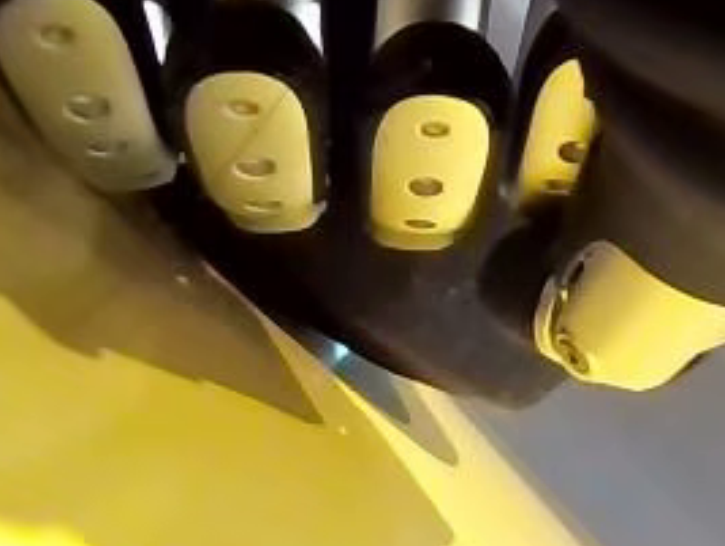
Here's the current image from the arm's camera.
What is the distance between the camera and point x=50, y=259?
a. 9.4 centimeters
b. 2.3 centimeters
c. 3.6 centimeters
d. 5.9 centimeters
a
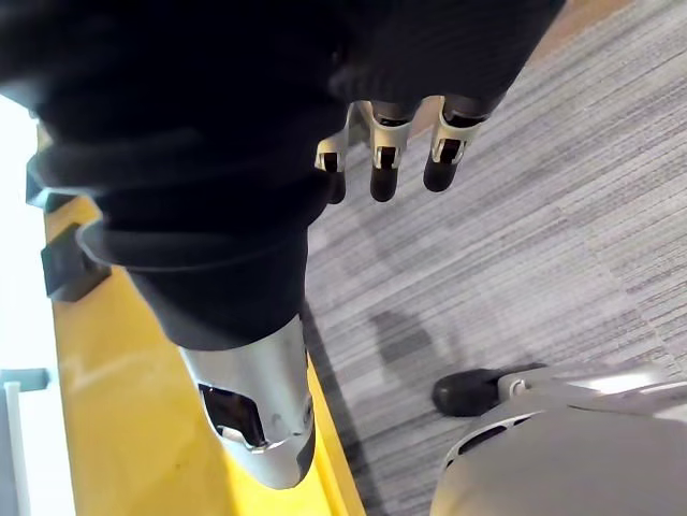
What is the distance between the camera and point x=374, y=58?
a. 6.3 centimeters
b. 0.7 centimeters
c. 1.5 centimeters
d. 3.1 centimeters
a
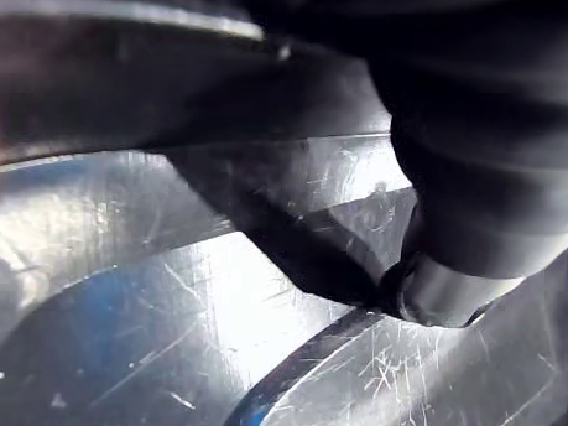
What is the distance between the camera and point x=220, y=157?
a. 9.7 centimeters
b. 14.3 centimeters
a
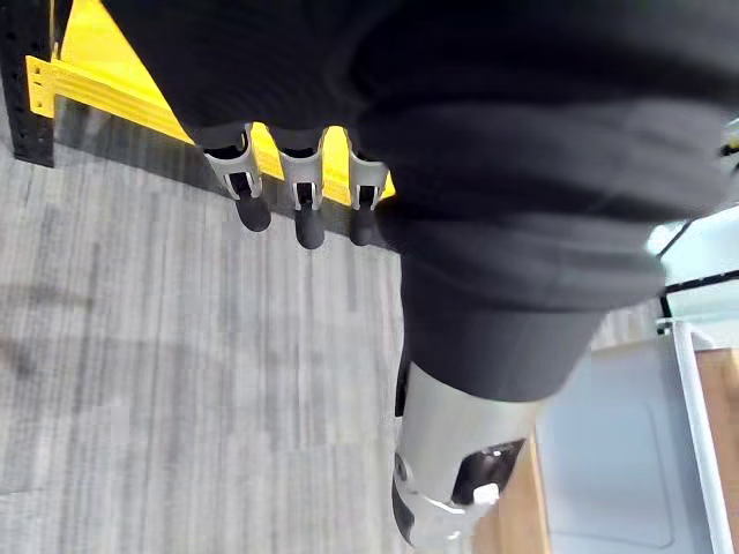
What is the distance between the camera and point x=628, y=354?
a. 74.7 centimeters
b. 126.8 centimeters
a
